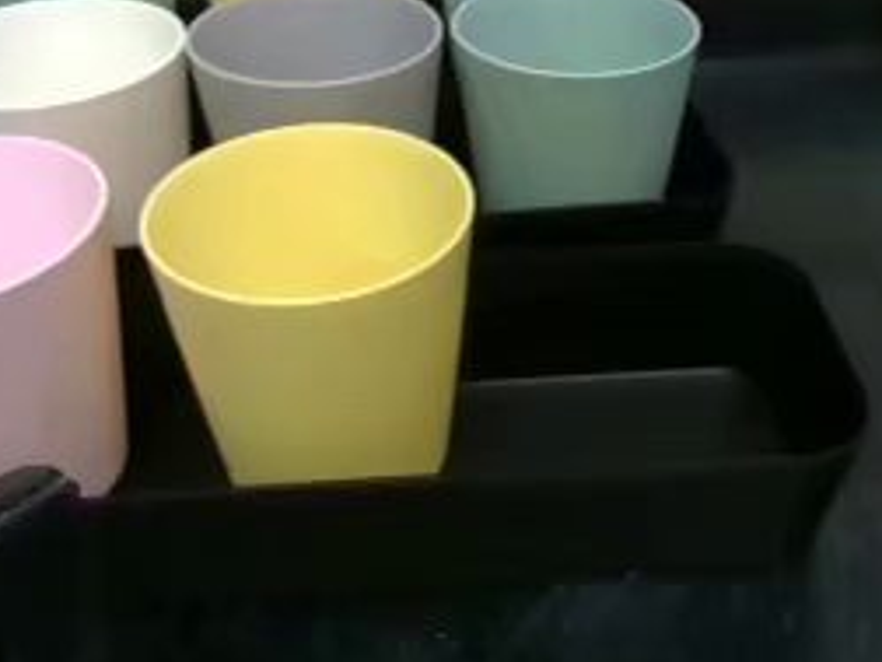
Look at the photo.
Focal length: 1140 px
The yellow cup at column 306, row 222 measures 6.2 cm across.
